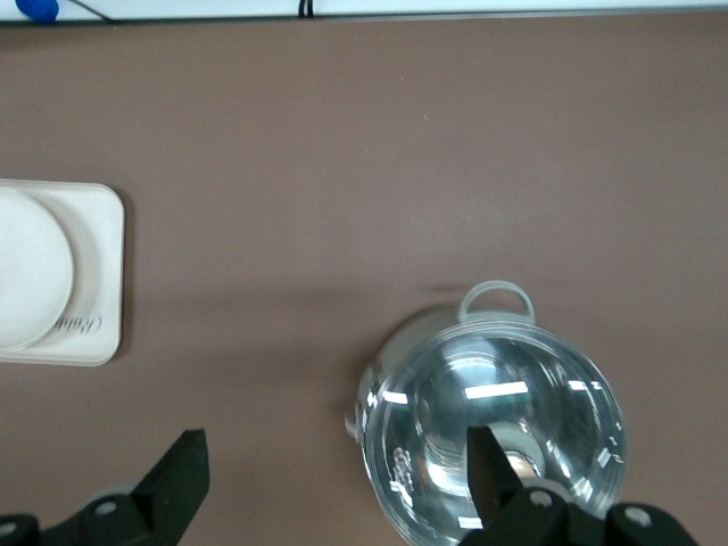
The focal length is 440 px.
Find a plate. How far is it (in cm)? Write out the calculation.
Pixel: (36, 261)
Edges: (36, 203), (36, 340)
Size in pixels = 340 - 203 = 137 px
True size ~ 16.8 cm
Depth = focal length * true size / size in pixels = 440 * 16.8 / 137 = 54.0 cm
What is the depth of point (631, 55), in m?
0.512
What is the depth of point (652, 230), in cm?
51.9
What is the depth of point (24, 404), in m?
0.547
